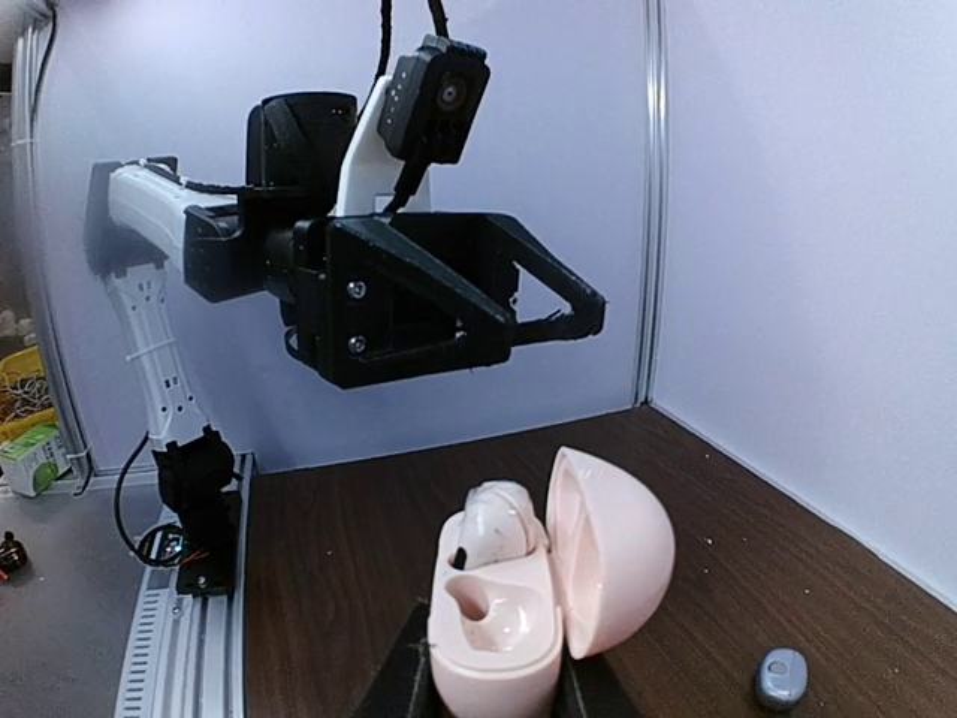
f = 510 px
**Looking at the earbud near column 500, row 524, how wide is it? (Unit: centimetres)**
1.3 centimeters

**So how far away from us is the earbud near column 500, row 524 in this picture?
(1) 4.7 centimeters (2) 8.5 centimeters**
2

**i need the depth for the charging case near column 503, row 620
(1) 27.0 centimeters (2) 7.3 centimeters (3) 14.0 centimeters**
2

